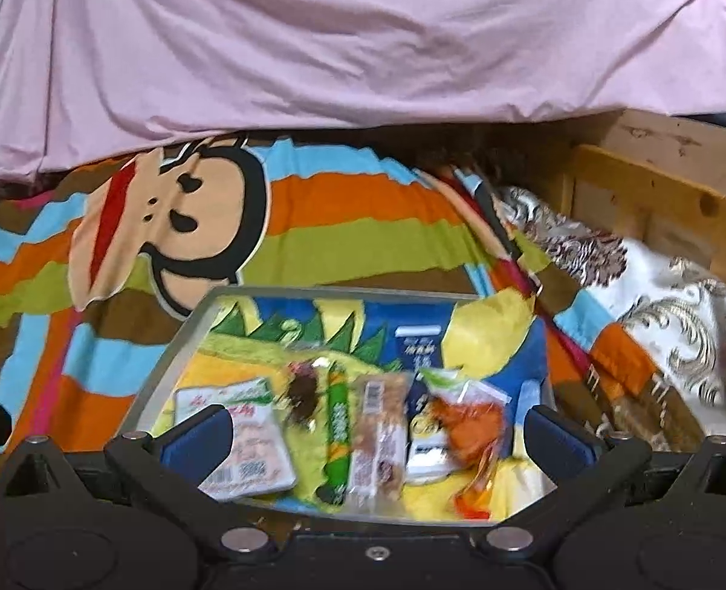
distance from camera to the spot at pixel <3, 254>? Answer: around 565 mm
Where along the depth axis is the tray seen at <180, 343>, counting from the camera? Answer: around 439 mm
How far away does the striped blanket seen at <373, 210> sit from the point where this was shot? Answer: around 567 mm
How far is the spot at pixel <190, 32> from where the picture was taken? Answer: around 638 mm
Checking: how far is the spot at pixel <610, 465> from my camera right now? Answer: around 73 mm
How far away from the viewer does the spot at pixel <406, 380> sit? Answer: around 378 mm
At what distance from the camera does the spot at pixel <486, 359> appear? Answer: around 424 mm
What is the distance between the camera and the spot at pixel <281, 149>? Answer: around 626 mm
